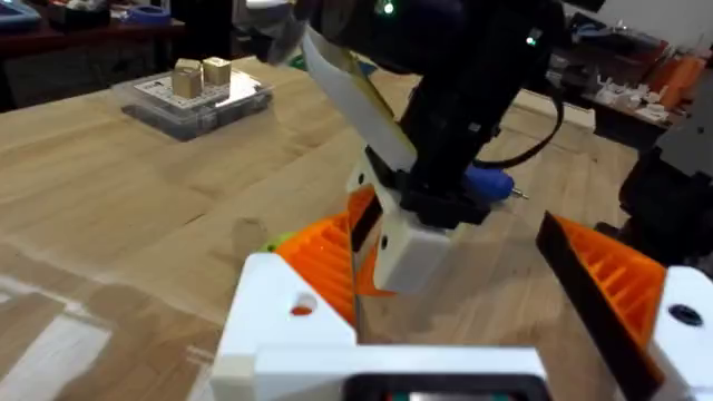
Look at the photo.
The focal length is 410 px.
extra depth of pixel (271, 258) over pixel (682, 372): 3.8 centimeters
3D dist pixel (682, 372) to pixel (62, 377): 32.6 centimeters
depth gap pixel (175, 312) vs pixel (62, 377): 5.4 centimeters
